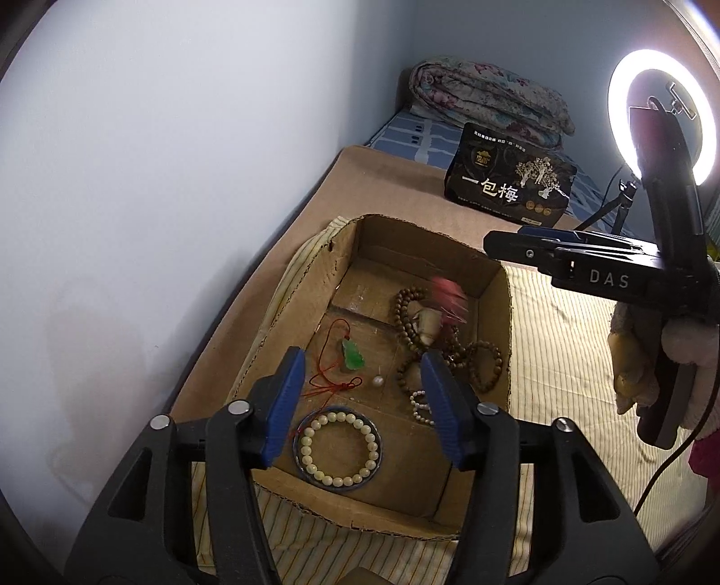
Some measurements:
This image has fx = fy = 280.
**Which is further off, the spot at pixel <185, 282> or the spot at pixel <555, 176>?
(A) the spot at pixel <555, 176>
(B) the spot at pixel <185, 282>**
A

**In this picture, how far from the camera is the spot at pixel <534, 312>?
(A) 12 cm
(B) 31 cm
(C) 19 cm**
B

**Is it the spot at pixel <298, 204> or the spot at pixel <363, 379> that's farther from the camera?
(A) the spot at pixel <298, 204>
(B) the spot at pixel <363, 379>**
A

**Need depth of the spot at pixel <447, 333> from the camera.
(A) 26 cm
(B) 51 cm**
A

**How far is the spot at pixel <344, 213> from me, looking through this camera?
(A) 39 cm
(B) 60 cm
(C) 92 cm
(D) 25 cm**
A

